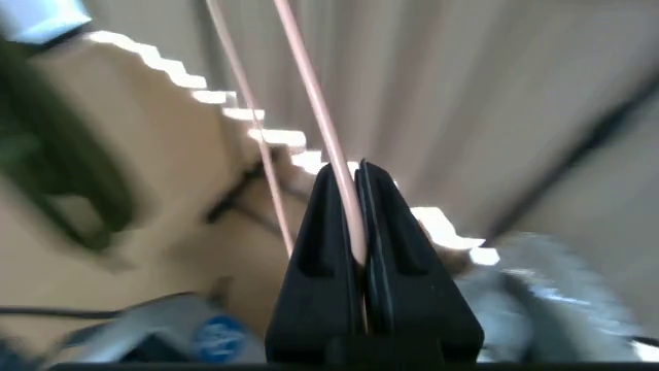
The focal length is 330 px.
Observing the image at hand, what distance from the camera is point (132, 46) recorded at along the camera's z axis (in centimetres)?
127.1

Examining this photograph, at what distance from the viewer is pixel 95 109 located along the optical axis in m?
1.28

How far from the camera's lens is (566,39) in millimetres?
598

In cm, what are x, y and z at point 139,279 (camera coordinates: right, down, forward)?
(-55.8, 28.1, 99.7)

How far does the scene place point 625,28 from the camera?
55.1 cm

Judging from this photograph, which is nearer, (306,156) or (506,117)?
(506,117)

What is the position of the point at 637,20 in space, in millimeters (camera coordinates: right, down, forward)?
(510, -271, 536)

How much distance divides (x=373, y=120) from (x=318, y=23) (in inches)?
12.22

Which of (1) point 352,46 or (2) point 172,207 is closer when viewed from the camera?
(1) point 352,46

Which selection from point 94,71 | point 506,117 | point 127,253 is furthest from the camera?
point 94,71

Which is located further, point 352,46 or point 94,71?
point 94,71

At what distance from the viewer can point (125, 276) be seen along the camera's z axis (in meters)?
1.00

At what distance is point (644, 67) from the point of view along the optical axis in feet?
1.93

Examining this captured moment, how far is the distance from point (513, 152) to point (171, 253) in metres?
1.03

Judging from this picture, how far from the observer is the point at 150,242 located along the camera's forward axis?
1.05m

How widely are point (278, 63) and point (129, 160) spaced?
0.66m

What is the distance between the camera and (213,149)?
1219 millimetres

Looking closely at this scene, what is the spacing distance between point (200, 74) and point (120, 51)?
411 millimetres

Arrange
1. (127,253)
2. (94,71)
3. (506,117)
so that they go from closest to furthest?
(506,117), (127,253), (94,71)

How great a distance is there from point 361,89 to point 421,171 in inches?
13.42

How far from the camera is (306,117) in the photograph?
1133 millimetres

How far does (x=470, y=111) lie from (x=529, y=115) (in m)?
0.13

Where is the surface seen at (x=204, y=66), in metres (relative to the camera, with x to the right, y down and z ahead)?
(-0.422, -0.418, 1.160)
